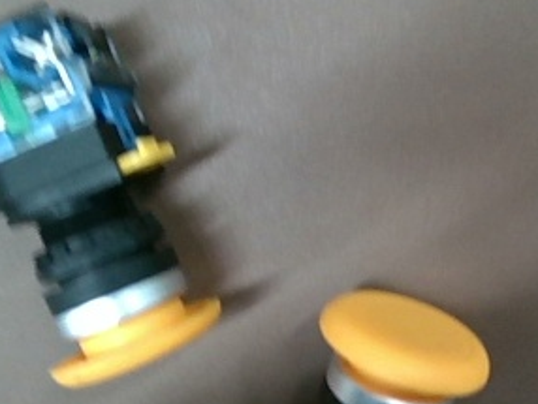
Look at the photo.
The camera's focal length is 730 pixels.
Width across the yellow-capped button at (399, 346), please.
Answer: 0.036 metres
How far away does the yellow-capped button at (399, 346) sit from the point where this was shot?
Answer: 0.149 metres
